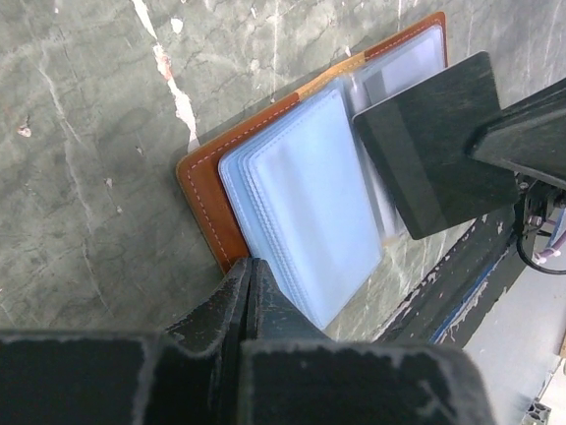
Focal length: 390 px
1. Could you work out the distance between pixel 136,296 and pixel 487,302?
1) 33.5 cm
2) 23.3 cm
1
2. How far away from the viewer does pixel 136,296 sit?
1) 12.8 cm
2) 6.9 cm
1
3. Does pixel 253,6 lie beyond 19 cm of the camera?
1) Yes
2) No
2
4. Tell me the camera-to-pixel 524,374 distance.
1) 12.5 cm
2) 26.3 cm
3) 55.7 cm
3
